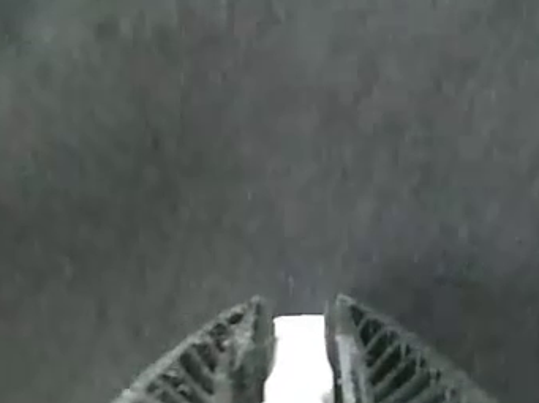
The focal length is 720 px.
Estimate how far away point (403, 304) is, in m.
0.155
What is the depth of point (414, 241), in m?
0.153
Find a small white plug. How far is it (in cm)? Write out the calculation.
Location: (301, 387)
Opposite edges: (263, 397), (334, 397)
Size in pixels = 334 − 263 = 71 px
Actual size ≈ 1.2 cm
Depth = focal length × actual size / size in pixels = 720 × 1.2 / 71 = 12.2 cm
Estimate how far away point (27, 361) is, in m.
0.161
